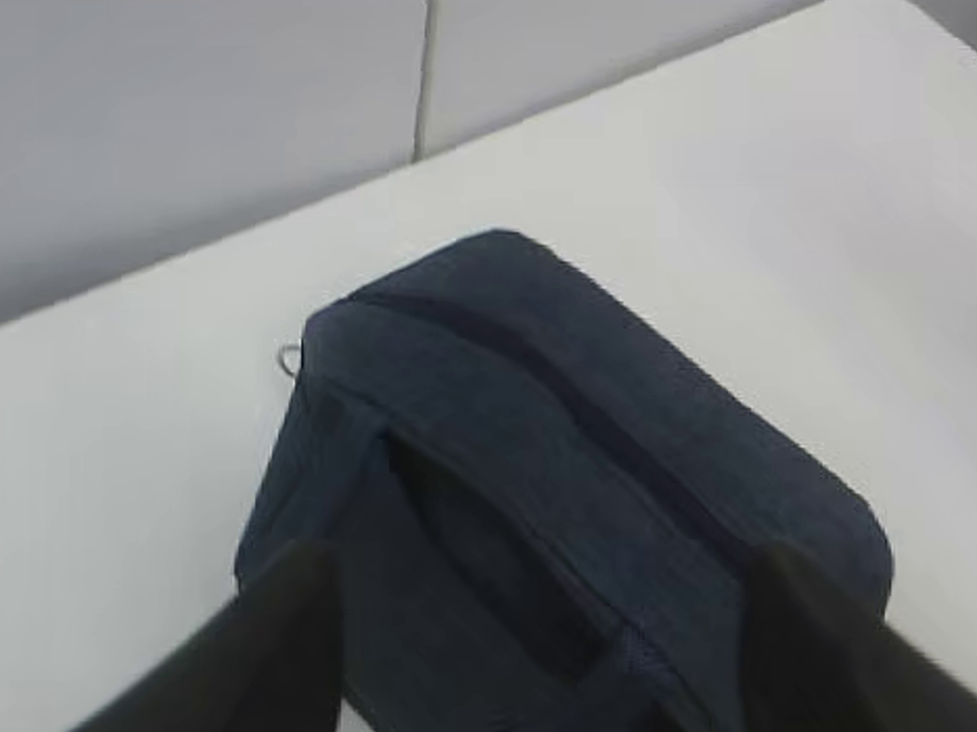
lateral delta fingertips to the lunch bag seen at (565, 477)
Use meters. Digits only. Count left as positive. Answer: -0.009
